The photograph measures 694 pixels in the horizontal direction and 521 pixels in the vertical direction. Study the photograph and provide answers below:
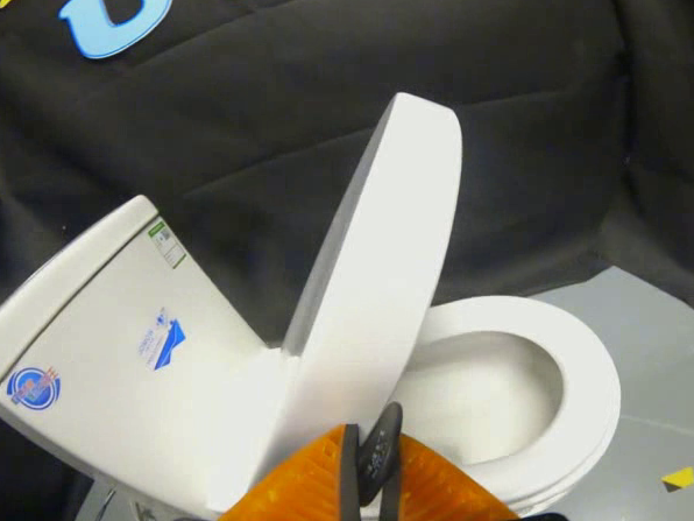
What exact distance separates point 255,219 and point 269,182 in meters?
0.112

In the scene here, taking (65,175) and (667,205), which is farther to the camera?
(65,175)

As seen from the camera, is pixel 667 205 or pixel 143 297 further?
pixel 667 205

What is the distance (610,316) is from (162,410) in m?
0.825

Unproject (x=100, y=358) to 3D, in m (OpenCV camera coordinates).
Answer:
(-0.232, 0.101, 0.293)

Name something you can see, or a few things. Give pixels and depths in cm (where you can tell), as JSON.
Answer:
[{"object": "open bowl", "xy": [483, 400]}, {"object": "seat ring", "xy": [586, 388]}, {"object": "tank", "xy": [104, 352], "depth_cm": 30.0}]

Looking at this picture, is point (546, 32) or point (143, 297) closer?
point (143, 297)

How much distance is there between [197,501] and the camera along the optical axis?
11.90 inches

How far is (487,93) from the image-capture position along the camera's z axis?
27.67 inches

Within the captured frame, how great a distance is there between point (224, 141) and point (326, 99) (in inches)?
9.63

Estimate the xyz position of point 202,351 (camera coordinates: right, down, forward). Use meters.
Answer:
(-0.176, 0.123, 0.426)

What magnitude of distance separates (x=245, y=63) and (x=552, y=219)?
839 millimetres

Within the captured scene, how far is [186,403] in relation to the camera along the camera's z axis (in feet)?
1.193

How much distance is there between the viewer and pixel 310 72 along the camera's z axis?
691mm

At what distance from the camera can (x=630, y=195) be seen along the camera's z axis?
2.681 ft

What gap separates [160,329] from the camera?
15.24 inches

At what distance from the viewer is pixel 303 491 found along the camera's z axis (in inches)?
3.57

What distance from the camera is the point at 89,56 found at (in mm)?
638
